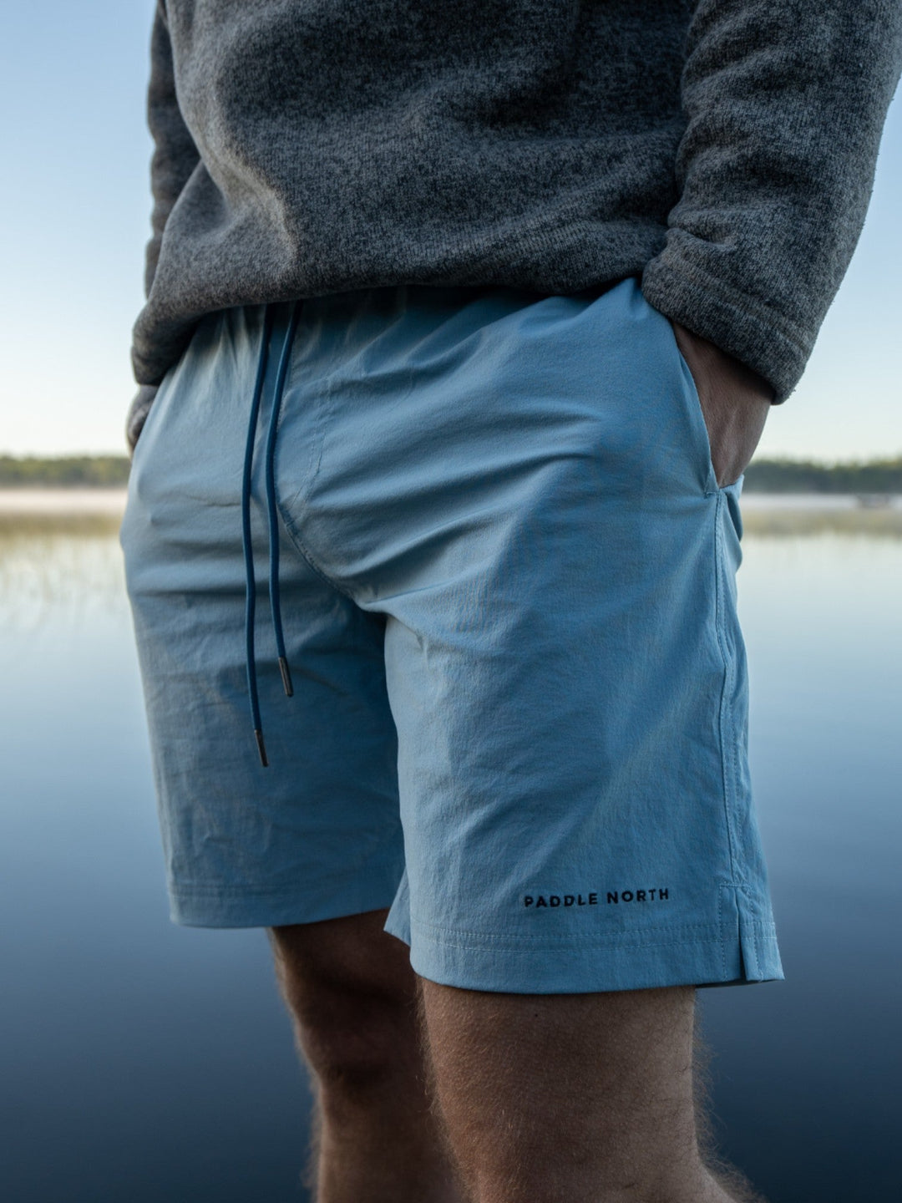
From end to end, how long is the sweater cuff seen at (729, 320) in cm? roughly 11 centimeters
The drawstring cord seen at (271, 520) and the side pocket seen at (696, 418): distance in cm? roughly 30 centimeters
The blue shorts: how wide in cm? roughly 39 centimeters
